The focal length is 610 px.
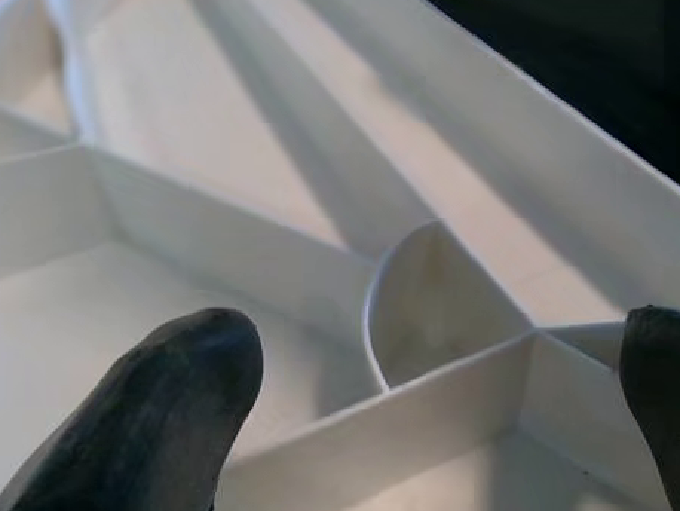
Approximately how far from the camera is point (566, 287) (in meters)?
0.152

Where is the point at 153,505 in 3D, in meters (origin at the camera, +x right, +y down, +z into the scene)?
(-0.020, 0.027, 0.065)

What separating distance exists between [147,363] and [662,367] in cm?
6.9

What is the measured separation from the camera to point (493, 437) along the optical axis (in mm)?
123

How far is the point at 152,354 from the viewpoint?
0.255ft

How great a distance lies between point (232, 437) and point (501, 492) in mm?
55

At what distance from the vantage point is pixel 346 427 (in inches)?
4.10

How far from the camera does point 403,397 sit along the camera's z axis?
0.348 feet

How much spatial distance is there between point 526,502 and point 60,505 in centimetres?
8.6

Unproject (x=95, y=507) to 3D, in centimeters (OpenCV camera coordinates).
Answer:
(-2.3, 2.4, 5.8)

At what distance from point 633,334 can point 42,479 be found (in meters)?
0.082

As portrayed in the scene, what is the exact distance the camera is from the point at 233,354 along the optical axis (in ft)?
0.302

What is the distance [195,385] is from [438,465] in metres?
0.062

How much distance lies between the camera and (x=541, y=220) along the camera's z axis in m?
0.170

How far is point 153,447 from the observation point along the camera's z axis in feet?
0.218

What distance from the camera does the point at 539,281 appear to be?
0.153 metres

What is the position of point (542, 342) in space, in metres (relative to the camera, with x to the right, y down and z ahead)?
(0.038, 0.016, 0.112)
